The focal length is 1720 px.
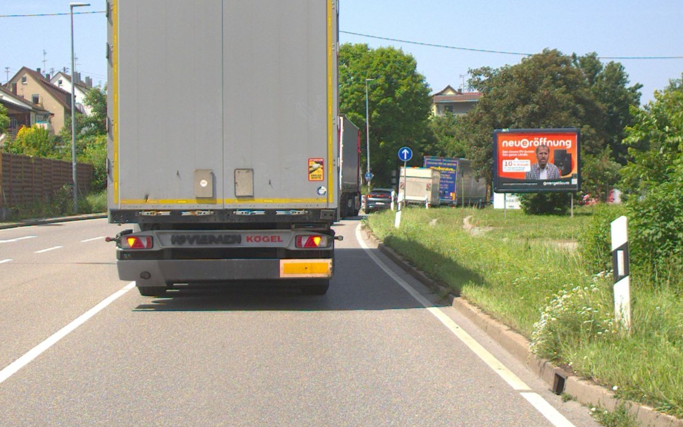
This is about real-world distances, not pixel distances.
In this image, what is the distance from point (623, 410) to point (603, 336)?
1.82 meters

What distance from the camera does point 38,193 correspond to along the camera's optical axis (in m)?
58.1

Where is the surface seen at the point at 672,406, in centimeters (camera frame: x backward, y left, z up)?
(-1026, -196, -113)

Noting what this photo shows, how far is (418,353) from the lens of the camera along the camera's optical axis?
14.8 meters

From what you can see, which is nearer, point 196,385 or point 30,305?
point 196,385

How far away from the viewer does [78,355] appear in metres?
14.5

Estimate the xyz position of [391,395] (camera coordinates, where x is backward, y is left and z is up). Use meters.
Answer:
(-12.01, -0.35, -1.26)

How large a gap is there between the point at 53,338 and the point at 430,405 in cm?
539

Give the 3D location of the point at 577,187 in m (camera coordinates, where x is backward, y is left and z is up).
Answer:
(-77.47, -10.56, 1.17)

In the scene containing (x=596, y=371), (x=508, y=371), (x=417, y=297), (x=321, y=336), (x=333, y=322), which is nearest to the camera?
(x=596, y=371)

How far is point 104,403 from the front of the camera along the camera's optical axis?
11.5 metres

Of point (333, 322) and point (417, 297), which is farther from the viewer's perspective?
point (417, 297)

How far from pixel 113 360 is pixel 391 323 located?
467cm

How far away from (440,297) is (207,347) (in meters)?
6.49

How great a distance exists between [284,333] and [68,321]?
260 cm

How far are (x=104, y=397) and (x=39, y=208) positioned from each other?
4549 cm

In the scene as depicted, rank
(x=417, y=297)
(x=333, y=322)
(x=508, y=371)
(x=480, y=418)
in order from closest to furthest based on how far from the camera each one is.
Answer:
(x=480, y=418) → (x=508, y=371) → (x=333, y=322) → (x=417, y=297)

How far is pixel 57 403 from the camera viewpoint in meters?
11.5

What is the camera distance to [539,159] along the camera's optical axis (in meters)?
77.5

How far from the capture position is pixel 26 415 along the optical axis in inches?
429

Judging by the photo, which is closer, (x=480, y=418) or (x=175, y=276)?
(x=480, y=418)

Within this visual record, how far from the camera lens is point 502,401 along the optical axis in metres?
11.7

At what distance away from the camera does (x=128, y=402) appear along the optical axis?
11569 mm
